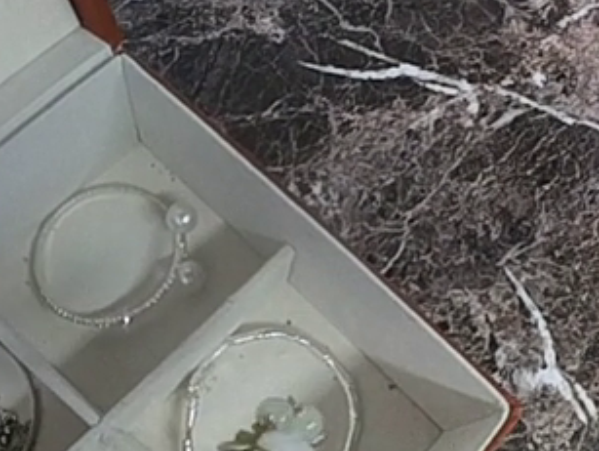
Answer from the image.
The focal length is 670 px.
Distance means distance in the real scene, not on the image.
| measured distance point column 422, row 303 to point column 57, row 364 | 14 centimeters |
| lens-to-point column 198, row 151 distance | 22 centimeters |
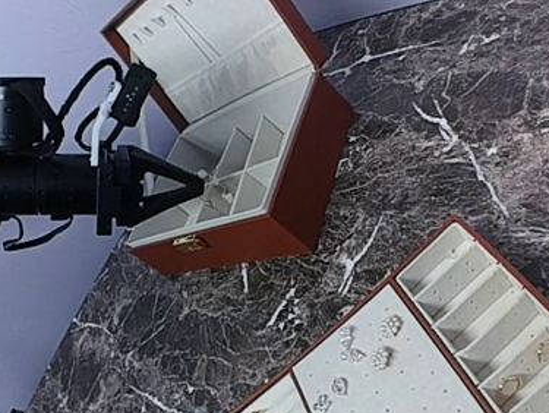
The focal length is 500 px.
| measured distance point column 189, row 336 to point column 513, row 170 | 33 centimeters |
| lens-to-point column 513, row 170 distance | 32 centimeters |
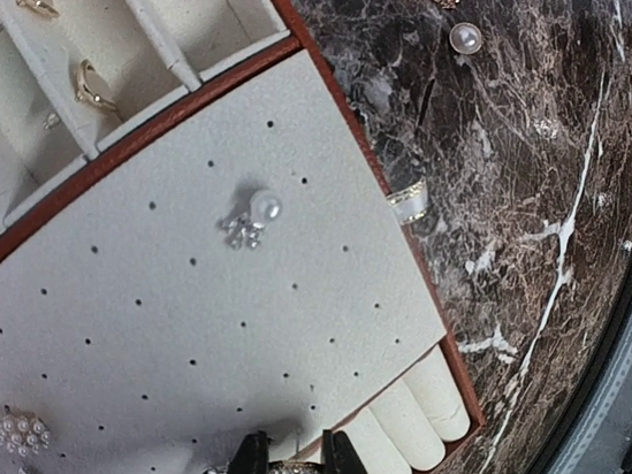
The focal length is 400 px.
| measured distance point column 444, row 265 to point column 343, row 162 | 7 centimeters |
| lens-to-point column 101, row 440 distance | 8 centimeters |
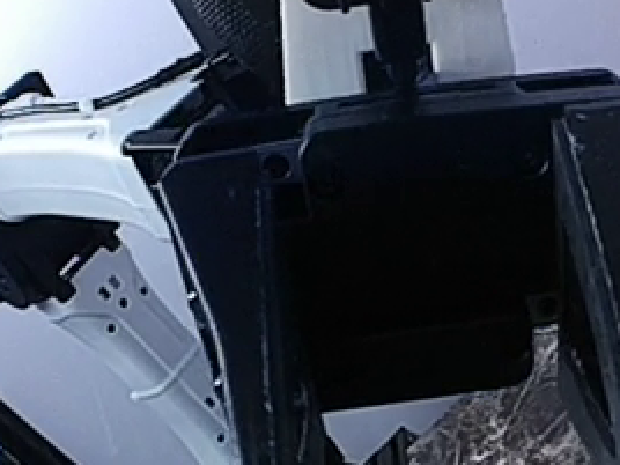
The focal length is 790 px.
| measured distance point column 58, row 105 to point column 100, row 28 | 38 centimeters |
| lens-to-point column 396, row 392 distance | 18 centimeters |
